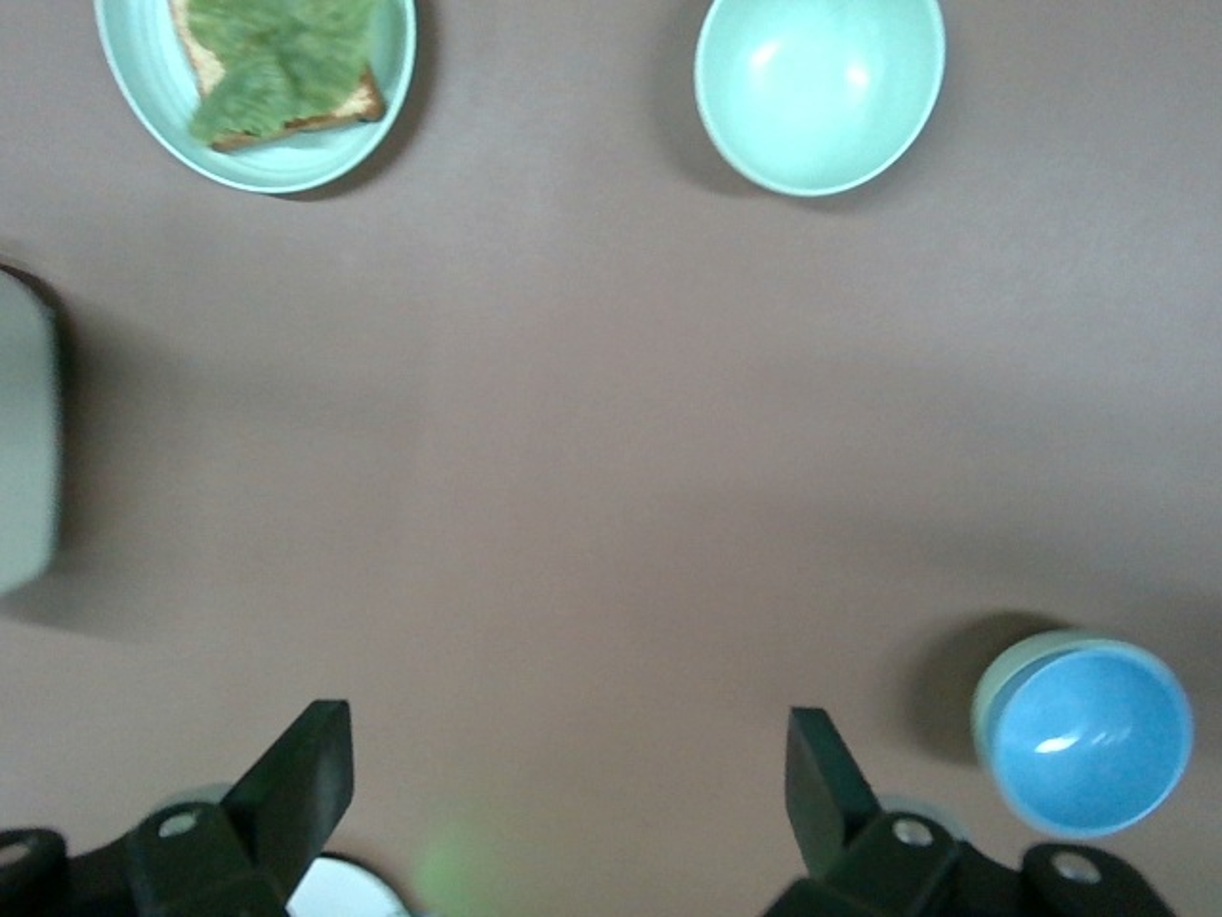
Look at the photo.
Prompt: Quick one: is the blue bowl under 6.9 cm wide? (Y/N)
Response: N

